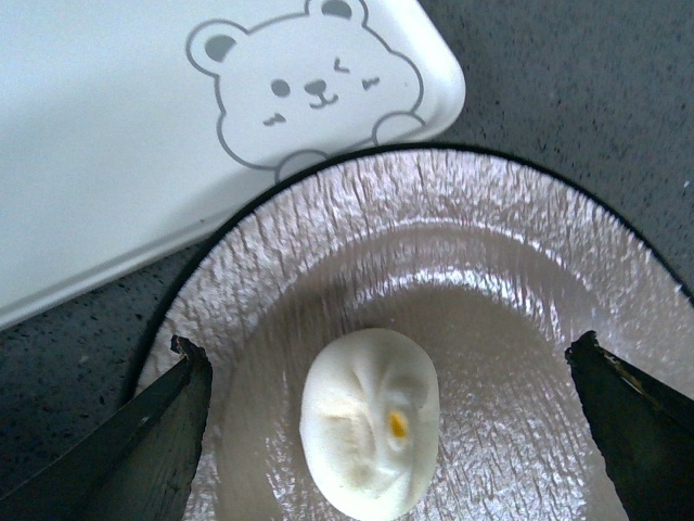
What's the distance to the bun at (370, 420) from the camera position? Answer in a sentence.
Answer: The image puts the bun at (370, 420) at a depth of 13.2 cm.
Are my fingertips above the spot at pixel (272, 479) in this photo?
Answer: Yes.
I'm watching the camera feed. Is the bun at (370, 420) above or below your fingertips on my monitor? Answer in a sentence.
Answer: The bun at (370, 420) appears below the fingertips in the shot.
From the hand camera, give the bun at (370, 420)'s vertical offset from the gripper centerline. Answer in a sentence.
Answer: Aligning the fingers with the bun at (370, 420), as seen in the wrist camera, takes a vertical move of 3.7 cm down.
